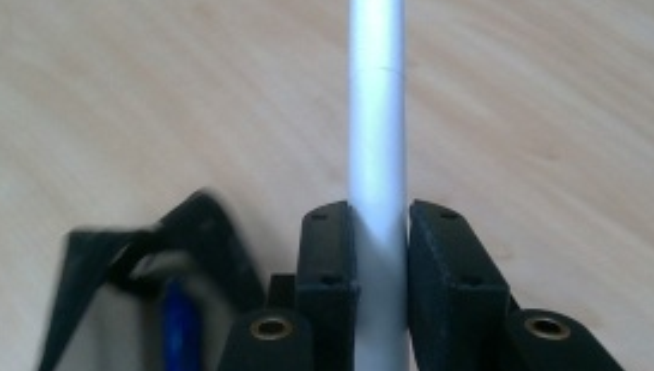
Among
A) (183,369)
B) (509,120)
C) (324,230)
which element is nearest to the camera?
(324,230)

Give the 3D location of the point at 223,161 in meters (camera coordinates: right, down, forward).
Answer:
(-0.057, -0.013, 0.292)

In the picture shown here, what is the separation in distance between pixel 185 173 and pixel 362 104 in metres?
0.189

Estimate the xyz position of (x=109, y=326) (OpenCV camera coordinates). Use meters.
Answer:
(-0.105, 0.068, 0.245)

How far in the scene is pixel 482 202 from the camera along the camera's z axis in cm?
27.1

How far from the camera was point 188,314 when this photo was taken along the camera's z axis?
9.52 inches

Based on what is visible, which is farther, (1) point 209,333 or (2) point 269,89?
(2) point 269,89

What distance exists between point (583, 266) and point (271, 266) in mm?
152

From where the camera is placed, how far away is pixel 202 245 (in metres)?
0.199

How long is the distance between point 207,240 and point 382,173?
0.357 ft

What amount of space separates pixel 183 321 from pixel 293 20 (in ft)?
0.679

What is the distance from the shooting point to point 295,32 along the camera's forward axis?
34.1 centimetres

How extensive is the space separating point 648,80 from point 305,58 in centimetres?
20.2

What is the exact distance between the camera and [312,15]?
0.348 metres

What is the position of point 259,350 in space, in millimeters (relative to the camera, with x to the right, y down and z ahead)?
(-9, 22, 66)

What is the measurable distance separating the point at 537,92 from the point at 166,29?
236 mm

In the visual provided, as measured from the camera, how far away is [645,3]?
33.9cm

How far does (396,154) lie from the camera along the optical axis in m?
0.116

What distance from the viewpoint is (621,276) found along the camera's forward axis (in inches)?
9.72

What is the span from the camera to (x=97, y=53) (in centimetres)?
34.1

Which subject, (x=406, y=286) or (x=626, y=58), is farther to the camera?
(x=626, y=58)

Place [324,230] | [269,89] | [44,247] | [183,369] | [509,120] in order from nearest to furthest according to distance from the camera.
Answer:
[324,230] → [183,369] → [44,247] → [509,120] → [269,89]

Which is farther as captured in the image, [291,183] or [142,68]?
[142,68]
